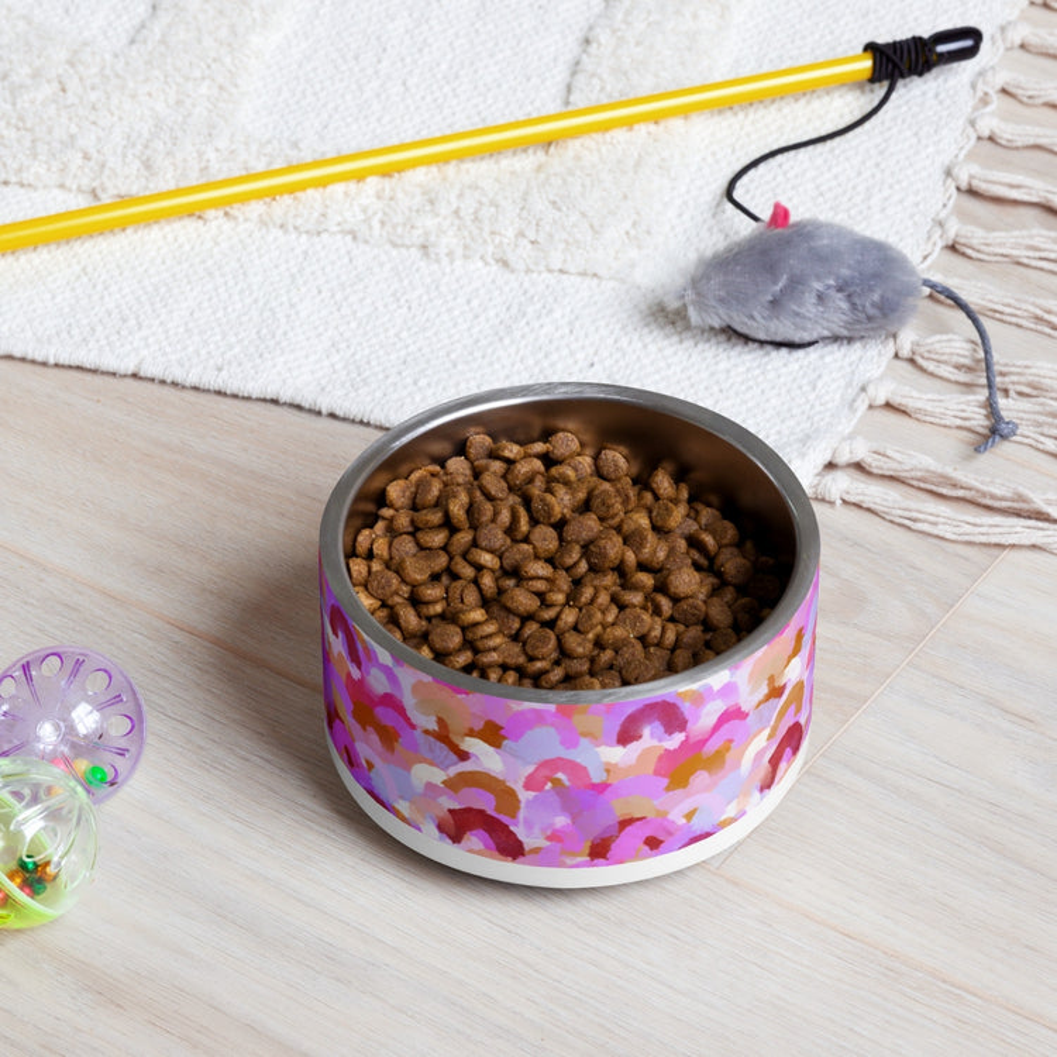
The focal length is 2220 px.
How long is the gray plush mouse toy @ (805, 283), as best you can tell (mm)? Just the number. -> 88
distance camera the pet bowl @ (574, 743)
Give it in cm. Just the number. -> 63.3
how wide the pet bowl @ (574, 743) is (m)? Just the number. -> 0.159
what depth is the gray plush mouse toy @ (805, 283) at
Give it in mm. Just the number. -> 829
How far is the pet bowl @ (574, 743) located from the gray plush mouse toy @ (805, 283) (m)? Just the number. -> 0.264
